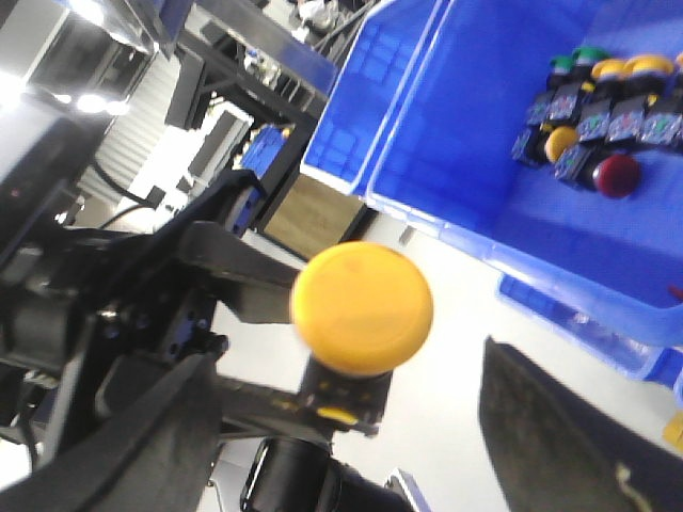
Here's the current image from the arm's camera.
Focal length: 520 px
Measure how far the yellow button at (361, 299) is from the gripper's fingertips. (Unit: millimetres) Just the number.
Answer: 25
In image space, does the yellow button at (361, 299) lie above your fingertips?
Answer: yes
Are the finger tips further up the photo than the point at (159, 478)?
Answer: yes
